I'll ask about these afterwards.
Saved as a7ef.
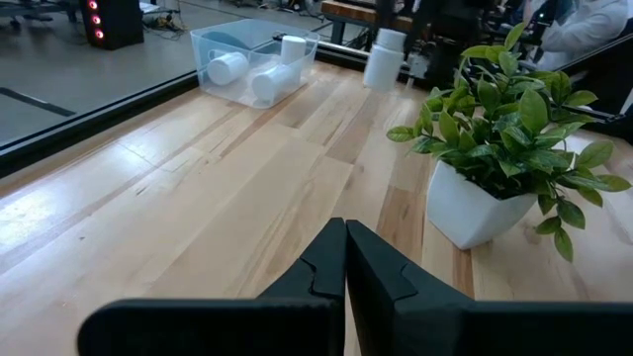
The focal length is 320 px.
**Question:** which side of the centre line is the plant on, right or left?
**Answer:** Right

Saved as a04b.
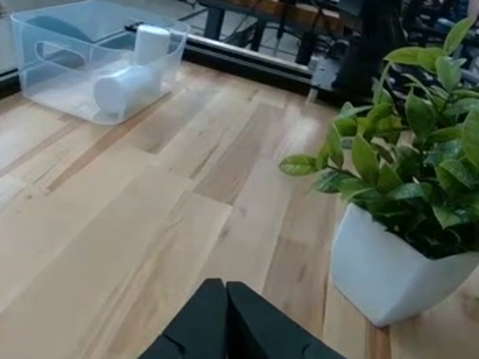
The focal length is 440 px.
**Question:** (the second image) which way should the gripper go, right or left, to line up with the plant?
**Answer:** Right

